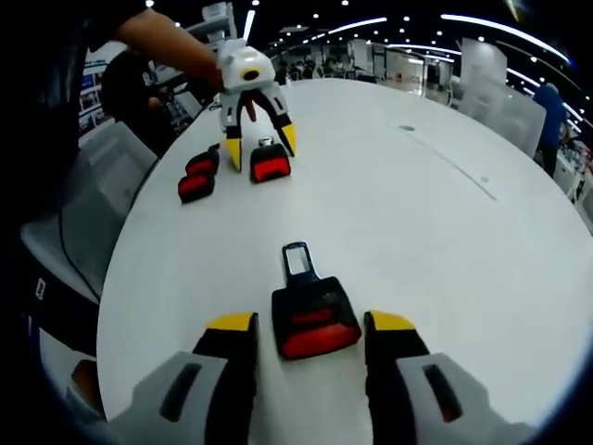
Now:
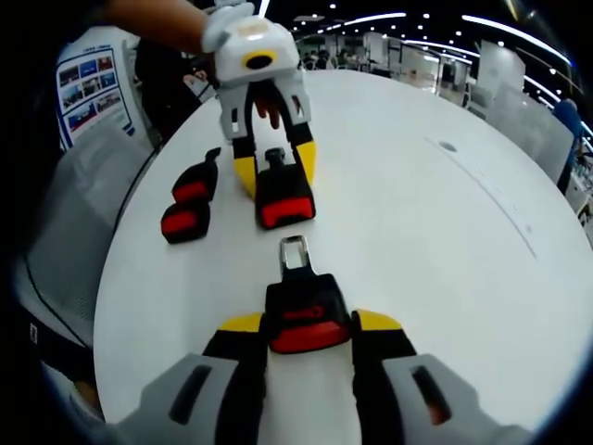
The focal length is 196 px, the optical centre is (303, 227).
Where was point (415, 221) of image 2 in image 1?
[368, 173]
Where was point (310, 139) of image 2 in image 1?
[290, 123]
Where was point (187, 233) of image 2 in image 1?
[199, 192]
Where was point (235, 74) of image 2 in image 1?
[235, 83]
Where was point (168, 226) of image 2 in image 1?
[184, 186]
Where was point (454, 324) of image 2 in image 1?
[405, 234]
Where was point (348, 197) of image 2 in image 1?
[317, 163]
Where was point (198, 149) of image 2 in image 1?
[201, 147]
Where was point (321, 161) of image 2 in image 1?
[298, 145]
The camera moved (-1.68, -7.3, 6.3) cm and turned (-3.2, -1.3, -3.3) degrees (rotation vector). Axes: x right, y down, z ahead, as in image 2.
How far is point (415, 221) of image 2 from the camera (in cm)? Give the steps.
In image 1: (368, 173)
Lens distortion: too large to triangulate
Depth: about 17.3 cm
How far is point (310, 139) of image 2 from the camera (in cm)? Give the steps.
In image 1: (290, 123)
Lens distortion: too large to triangulate
Depth: about 18.8 cm
